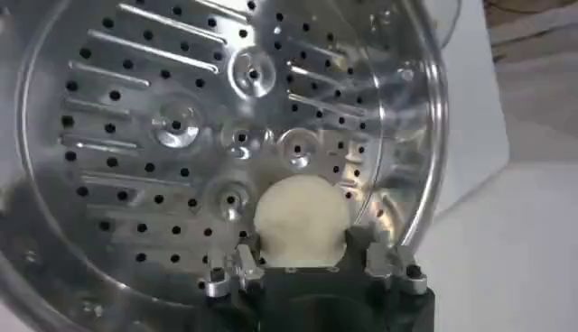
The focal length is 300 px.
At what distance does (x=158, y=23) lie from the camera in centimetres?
19.3

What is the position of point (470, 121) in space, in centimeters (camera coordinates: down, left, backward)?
(-9.1, -33.6, -54.5)

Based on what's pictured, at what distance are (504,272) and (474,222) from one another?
0.377ft

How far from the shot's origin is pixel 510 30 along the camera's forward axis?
100.4 cm

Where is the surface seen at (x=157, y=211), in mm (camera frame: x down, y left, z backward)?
(28, 91, -200)

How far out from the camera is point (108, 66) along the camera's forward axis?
18.4cm

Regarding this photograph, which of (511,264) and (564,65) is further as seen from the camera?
(564,65)

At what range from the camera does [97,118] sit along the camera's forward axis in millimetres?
183

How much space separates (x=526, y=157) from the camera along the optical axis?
598 millimetres

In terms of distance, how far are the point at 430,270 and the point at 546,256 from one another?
150mm

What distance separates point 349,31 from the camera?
0.783 ft

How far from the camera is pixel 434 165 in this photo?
0.770 feet

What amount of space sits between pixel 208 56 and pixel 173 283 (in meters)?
0.161

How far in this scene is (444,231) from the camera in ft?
1.691

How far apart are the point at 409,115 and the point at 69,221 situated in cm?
25.3

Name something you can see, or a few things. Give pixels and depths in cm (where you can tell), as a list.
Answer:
- perforated tray [181,117]: 20.3 cm
- baozi [301,221]

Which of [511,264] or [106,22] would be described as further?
[511,264]

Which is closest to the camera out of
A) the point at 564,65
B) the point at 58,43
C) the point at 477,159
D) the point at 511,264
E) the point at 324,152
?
the point at 58,43
